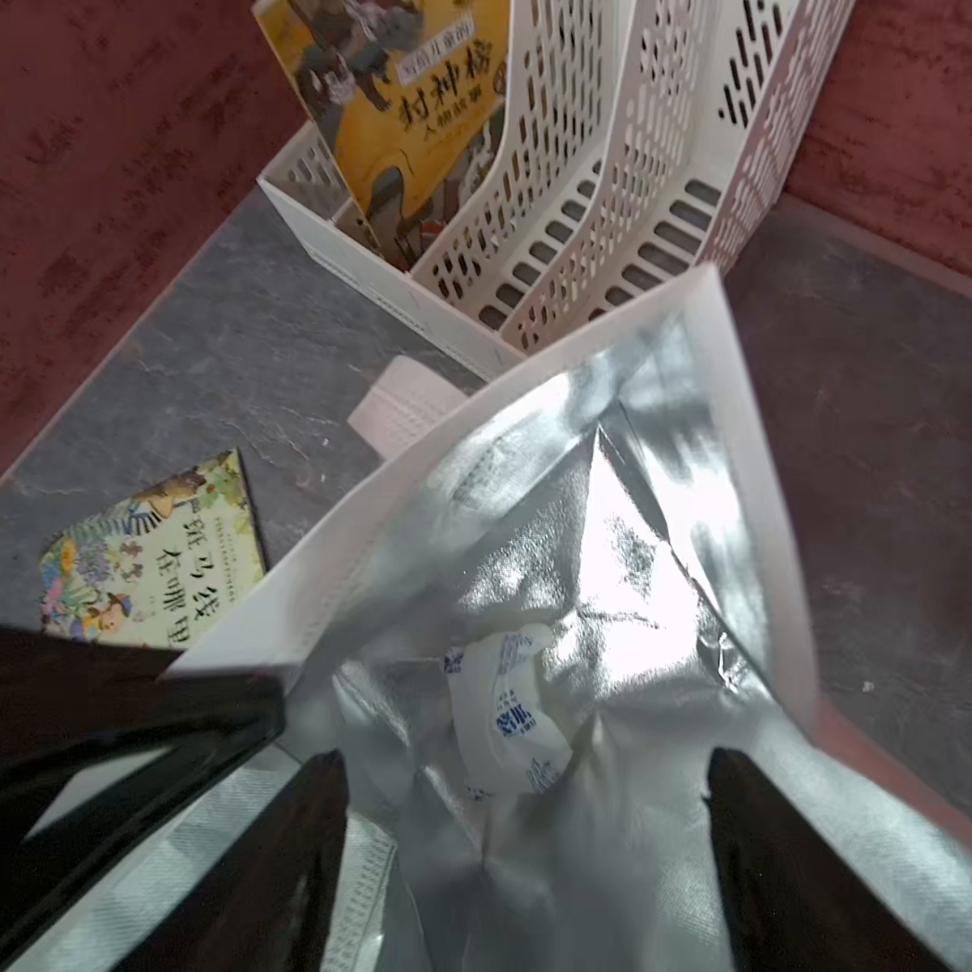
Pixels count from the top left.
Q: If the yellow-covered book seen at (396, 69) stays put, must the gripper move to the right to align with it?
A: Nope
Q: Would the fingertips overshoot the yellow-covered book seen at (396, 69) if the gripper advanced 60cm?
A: Yep
